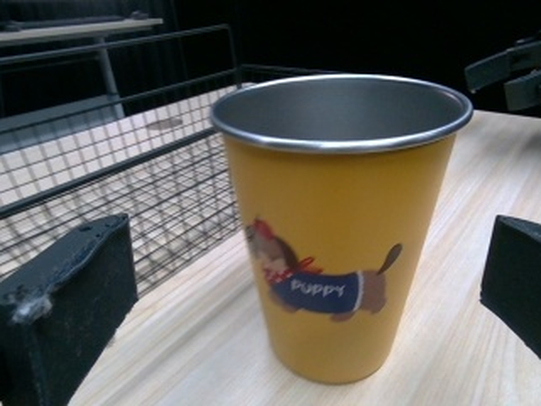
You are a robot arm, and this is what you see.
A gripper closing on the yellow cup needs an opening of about 0.07 m.
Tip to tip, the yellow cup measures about 0.12 m.
